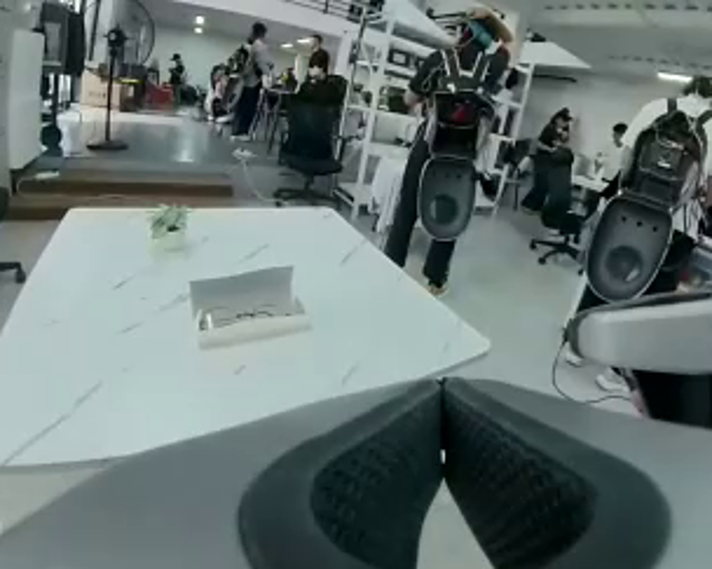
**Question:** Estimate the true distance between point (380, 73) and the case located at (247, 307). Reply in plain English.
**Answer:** Straight-line distance, point (380, 73) to the case located at (247, 307): 285.8 centimeters.

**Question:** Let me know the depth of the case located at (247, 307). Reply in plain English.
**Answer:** The z-distance from the camera to the case located at (247, 307) is 56.5 centimeters.

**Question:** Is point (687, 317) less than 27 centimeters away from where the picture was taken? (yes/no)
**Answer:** Yes

